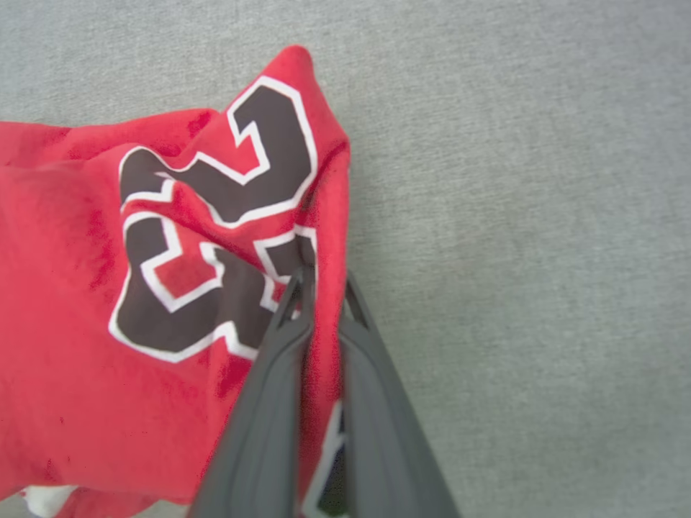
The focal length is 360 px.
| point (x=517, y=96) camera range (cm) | 15.9 |
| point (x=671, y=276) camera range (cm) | 14.4 |
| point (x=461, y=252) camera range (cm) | 15.3 |
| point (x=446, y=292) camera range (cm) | 15.2 |
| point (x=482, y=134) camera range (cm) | 15.7 |
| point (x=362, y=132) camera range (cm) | 16.1 |
